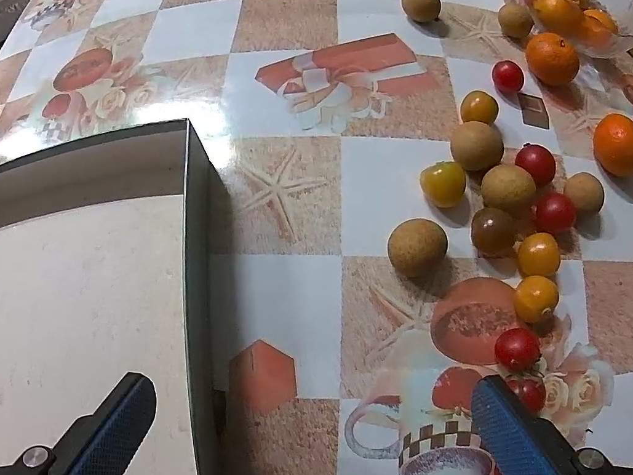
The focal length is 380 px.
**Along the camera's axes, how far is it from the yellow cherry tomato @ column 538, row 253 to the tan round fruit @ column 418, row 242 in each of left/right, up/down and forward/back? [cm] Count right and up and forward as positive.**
(-6.2, 0.4, -0.3)

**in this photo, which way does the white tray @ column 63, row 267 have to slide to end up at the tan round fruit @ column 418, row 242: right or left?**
right

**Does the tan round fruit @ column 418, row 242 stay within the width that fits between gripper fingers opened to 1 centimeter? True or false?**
false

